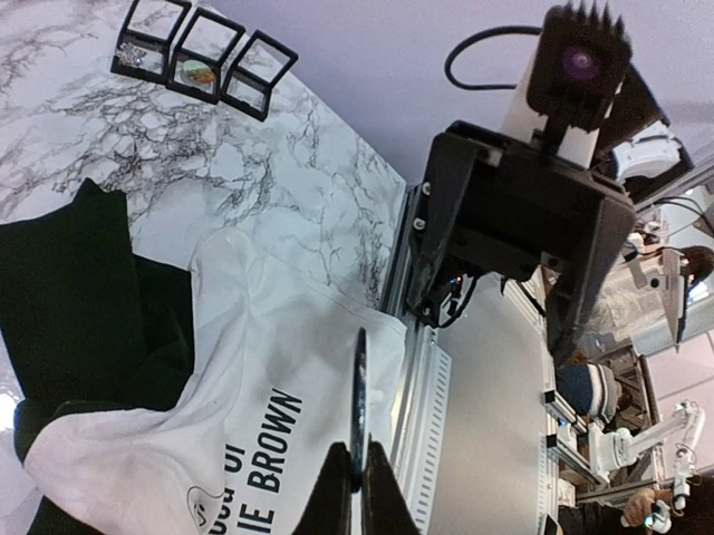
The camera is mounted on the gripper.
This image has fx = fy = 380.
**Tell me which of pixel x=106, y=173 and pixel x=464, y=18 is more distant from the lens. Reply in plain English.**
In this photo, of pixel x=106, y=173 and pixel x=464, y=18, the more distant one is pixel x=464, y=18.

**Tell me the distance from the camera to the garment near x=258, y=369. Reply in plain English.**
Along the camera's viewing axis, the garment near x=258, y=369 is 308mm out.

**So how far away from us is pixel x=349, y=169 in this picture? Reply in plain English.**
Pixel x=349, y=169 appears at a camera distance of 551mm.

